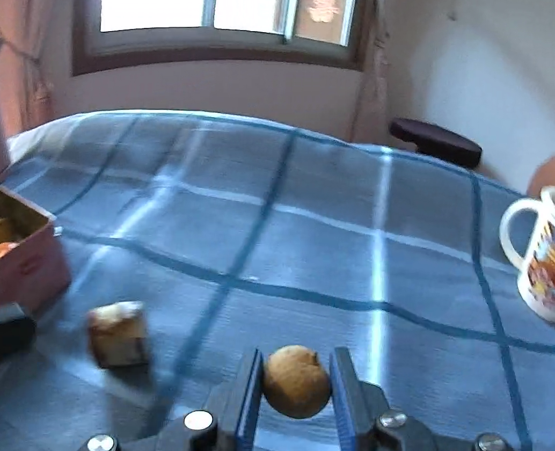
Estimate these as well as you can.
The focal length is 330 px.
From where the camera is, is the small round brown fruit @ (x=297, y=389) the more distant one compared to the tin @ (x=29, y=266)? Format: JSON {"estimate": false}
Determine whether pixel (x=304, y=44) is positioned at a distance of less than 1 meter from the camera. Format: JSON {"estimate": false}
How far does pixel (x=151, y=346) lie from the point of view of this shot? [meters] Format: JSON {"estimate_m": 0.166}
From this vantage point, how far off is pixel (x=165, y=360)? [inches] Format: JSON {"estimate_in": 6.3}
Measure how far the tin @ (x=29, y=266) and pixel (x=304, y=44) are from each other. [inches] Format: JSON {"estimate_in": 76.7}
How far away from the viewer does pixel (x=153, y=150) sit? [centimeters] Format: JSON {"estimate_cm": 35.6}
